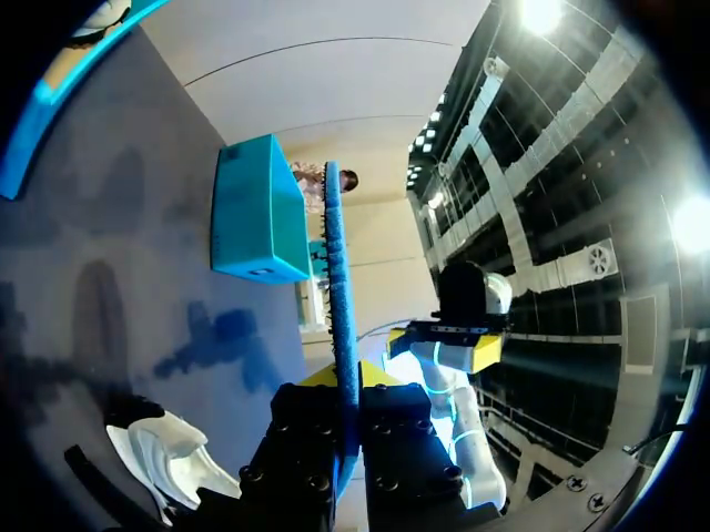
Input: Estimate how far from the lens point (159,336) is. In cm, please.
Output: 23
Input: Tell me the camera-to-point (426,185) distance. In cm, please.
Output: 641
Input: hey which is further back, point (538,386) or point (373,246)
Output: point (538,386)
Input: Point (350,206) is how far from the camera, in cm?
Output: 286
